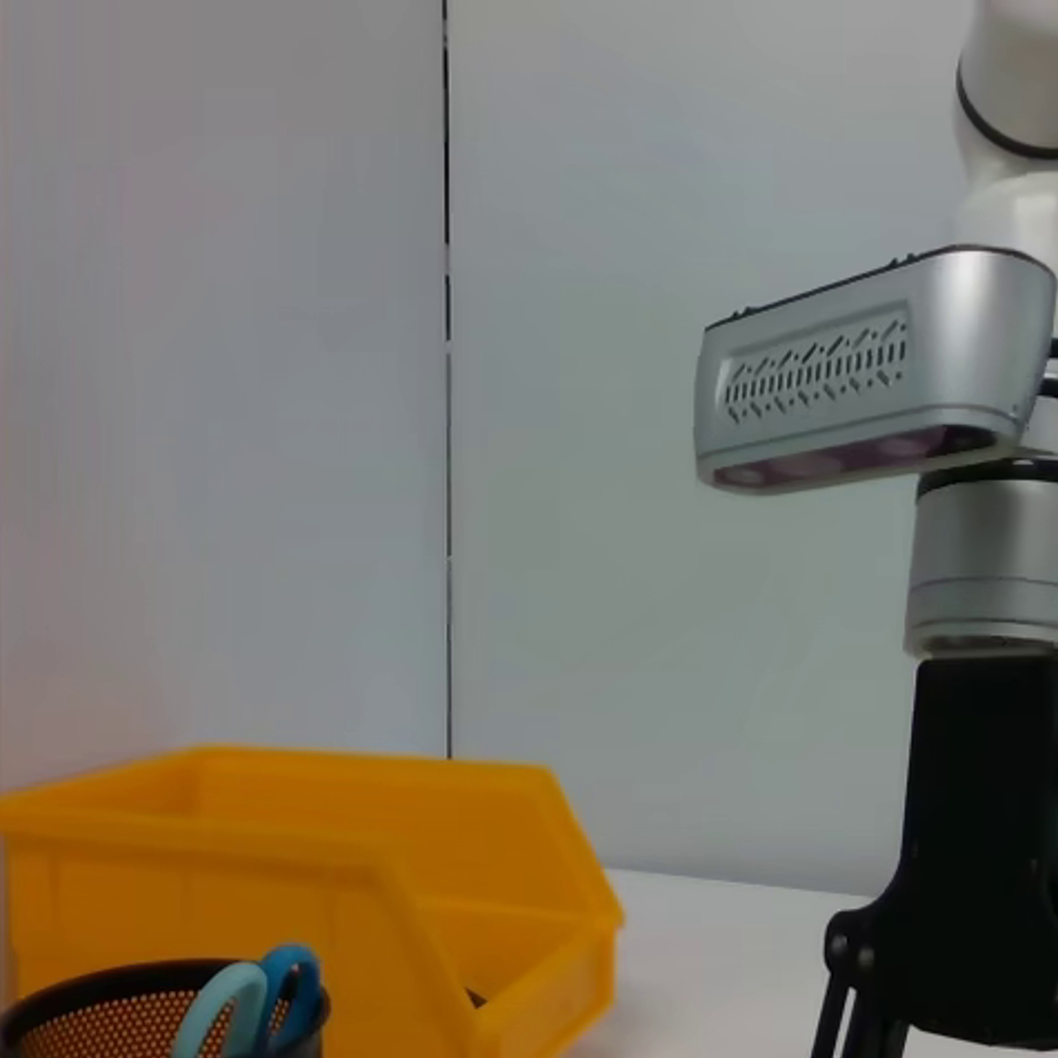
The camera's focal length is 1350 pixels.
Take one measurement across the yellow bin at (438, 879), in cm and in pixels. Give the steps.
Real size ≈ 24.1 cm
Edge pixels: (7, 890), (621, 926)
Size in the image = √((621 − 7)² + (926 − 890)²) = 615 px
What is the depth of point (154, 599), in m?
0.637
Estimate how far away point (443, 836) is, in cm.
59.4
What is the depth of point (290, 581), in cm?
74.0
